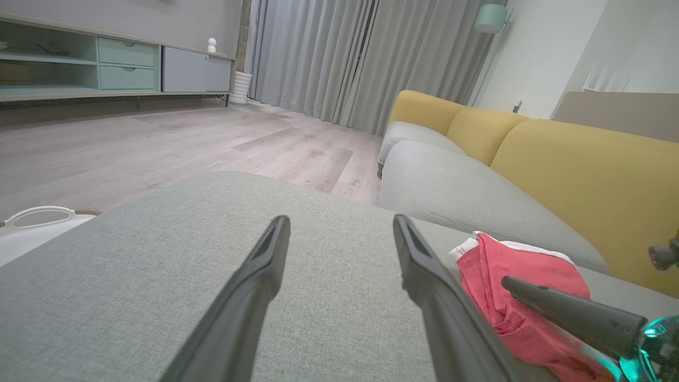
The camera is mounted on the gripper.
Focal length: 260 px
pixel x=435, y=64 camera distance = 3.24 m.
camera-to-pixel x=104, y=90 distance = 1.47 m.
true distance pixel x=272, y=278 to pixel x=435, y=64 = 3.83 m.
range to pixel x=272, y=278 = 0.08 m.
pixel x=513, y=43 depth (from camera) = 2.50 m.
which nearer pixel x=145, y=351 or pixel x=64, y=255 = Pixel x=145, y=351.
camera depth of pixel x=396, y=107 = 2.78 m.
Euclidean distance pixel x=64, y=255 to pixel x=145, y=351 = 0.15 m.
